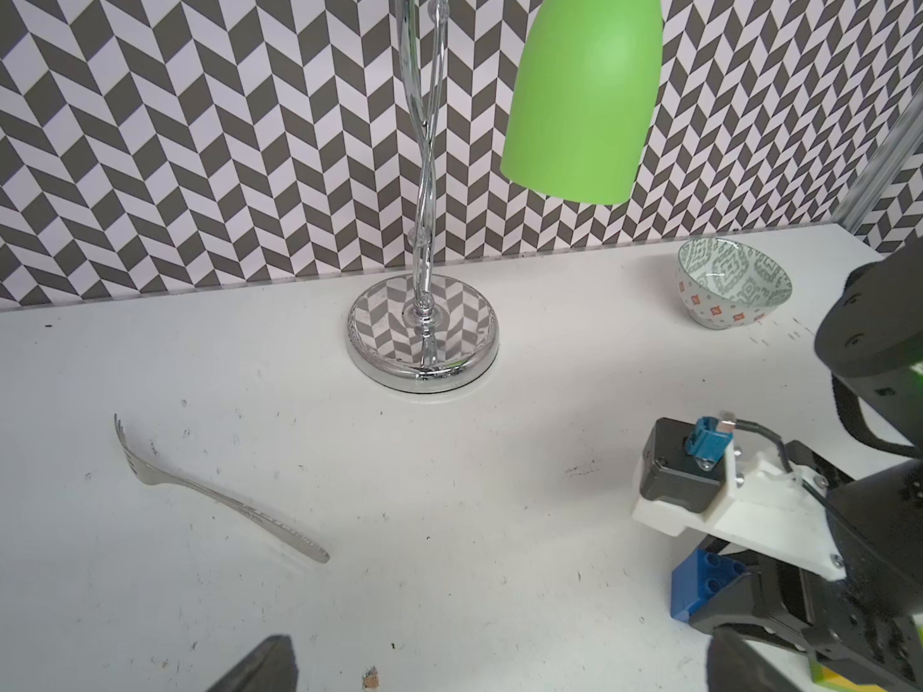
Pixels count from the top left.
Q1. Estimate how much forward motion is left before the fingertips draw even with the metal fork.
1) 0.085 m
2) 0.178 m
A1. 2

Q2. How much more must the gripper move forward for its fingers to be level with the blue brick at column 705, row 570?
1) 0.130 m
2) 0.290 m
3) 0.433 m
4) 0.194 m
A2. 1

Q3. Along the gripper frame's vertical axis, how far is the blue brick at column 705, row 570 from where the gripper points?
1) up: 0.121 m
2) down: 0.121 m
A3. 2

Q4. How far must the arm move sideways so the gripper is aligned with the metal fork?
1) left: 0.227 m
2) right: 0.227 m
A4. 1

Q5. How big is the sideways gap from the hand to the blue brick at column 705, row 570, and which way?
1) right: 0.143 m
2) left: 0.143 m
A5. 1

